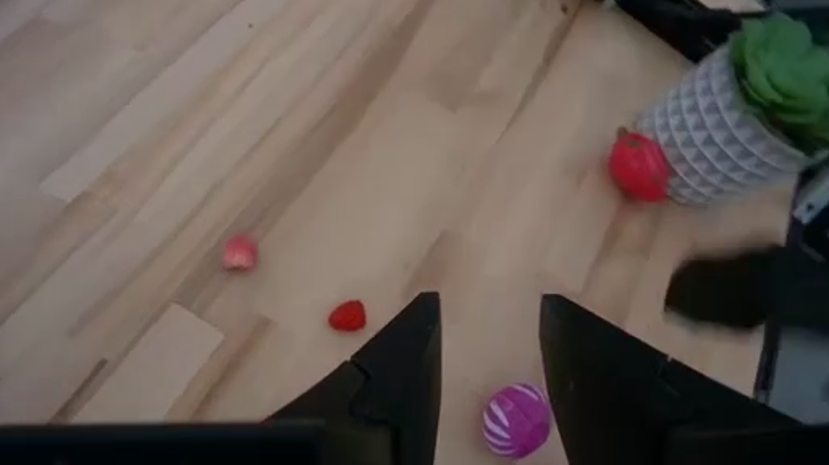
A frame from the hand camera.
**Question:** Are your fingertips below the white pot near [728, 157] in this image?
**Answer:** Yes.

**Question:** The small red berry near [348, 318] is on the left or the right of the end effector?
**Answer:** It's left for the small red berry near [348, 318].

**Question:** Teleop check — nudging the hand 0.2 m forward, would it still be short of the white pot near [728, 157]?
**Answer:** Yes.

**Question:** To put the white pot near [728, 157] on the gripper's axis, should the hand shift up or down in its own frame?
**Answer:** You'd move down.

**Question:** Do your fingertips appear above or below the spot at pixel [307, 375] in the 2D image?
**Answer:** The fingertips appear above the spot at pixel [307, 375] in the 2D image.

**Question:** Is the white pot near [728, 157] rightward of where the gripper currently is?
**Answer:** Yes.

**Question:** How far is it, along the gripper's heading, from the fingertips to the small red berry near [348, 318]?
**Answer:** Around 24 cm forward.

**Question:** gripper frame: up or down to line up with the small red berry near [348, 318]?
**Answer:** It's down.

